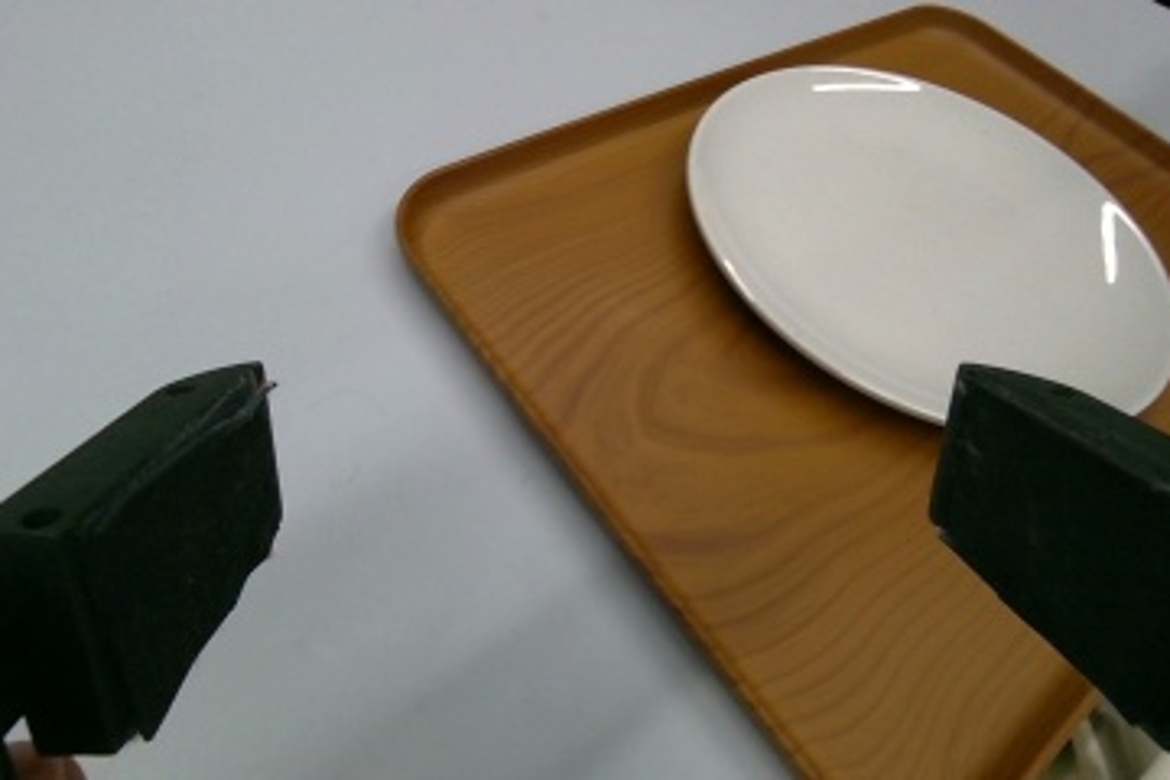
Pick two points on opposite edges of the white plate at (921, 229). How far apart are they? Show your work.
Actual size ≈ 19.9 cm
Edge pixels: (701, 124), (1164, 382)
Apparent size = √((1164 - 701)² + (382 - 124)²) = 530 px
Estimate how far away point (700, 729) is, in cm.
18.5
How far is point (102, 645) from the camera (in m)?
0.061
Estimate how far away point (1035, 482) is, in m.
0.079
